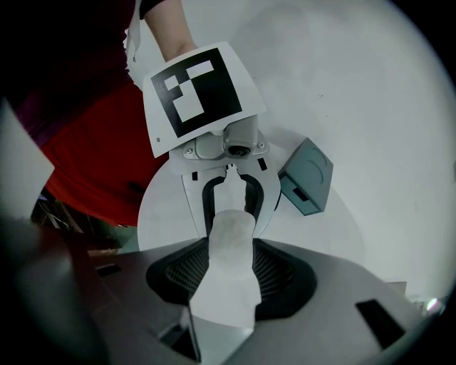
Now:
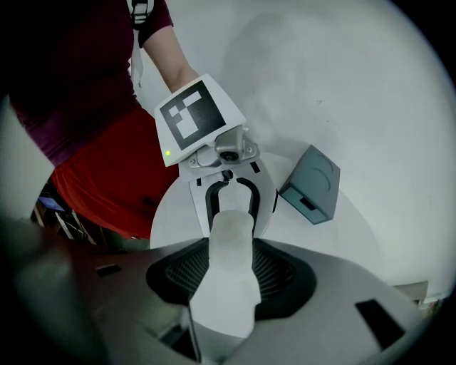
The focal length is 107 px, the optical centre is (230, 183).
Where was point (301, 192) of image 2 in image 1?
[295, 182]
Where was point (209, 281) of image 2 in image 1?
hidden
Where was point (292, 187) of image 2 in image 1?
[287, 176]
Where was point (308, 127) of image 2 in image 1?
[305, 120]
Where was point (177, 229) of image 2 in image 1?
[166, 216]
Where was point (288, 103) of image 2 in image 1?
[288, 94]
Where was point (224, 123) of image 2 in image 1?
moved
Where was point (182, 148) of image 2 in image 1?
moved
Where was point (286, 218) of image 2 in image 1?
[278, 207]
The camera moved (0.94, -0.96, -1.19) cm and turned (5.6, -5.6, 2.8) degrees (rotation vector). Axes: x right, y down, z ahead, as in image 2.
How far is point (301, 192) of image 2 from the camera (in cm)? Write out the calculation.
Same point in image 1: (295, 182)
Lens distortion: too large to triangulate
Estimated depth ≈ 23.4 cm
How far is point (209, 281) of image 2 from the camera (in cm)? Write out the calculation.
Same point in image 1: hidden, so can't triangulate
Estimated depth ≈ 18.4 cm
